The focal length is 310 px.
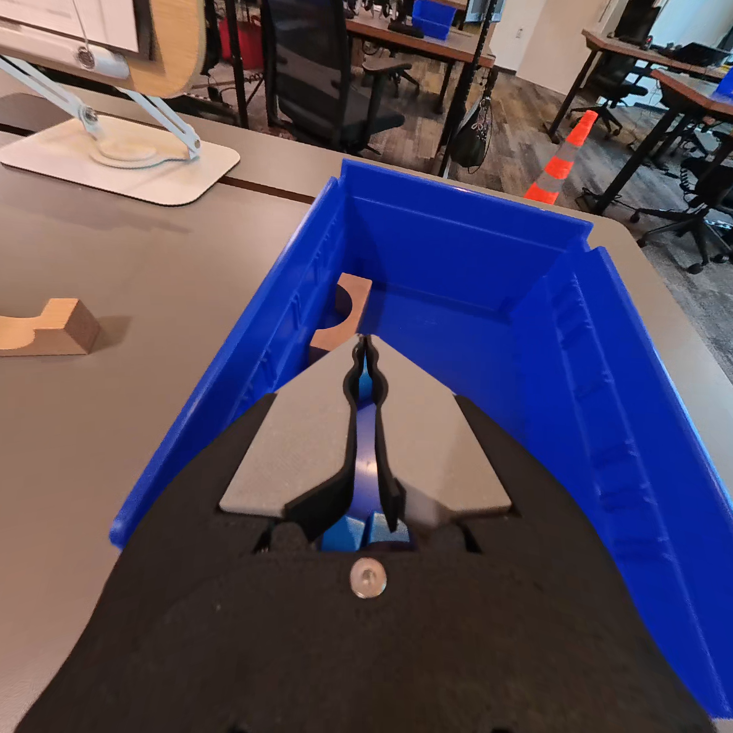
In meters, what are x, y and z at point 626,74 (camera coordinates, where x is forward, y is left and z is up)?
(3.319, -2.804, 3.154)

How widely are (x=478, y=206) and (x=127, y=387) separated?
0.30 metres

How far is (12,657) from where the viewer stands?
0.451ft

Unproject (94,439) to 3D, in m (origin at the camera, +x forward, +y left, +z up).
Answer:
(0.195, 0.172, -0.047)

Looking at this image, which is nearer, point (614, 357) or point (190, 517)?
point (190, 517)

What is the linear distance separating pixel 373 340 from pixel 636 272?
499 mm

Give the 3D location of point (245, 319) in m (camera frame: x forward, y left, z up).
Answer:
(0.140, 0.055, 0.021)

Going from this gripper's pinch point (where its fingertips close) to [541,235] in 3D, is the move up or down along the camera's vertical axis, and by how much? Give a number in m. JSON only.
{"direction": "up", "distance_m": 0.097}

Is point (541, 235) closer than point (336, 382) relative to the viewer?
No

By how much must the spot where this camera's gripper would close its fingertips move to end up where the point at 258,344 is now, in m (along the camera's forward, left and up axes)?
(0.000, 0.053, -0.004)

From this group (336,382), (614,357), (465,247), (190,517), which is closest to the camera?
(190,517)

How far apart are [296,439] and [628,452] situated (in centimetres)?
17.9

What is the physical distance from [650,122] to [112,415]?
682.5cm

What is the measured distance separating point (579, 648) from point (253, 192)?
471mm

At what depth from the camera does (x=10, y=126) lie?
392 mm

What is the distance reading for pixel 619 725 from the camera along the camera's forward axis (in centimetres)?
3.7

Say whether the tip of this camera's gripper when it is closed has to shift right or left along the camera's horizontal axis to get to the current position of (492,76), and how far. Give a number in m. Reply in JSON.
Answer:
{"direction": "right", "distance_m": 0.701}

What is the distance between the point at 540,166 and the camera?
284.0cm

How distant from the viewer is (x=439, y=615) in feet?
0.15

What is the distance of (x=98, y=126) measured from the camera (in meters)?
0.41

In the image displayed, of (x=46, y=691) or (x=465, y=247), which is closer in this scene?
(x=46, y=691)

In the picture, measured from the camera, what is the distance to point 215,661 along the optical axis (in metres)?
0.04

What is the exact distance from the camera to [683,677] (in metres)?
0.12

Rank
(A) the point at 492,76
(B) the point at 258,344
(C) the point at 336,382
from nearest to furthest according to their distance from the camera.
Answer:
(C) the point at 336,382 → (B) the point at 258,344 → (A) the point at 492,76

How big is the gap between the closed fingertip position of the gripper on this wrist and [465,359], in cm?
15.8

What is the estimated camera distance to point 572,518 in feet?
0.21

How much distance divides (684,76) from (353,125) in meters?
2.47
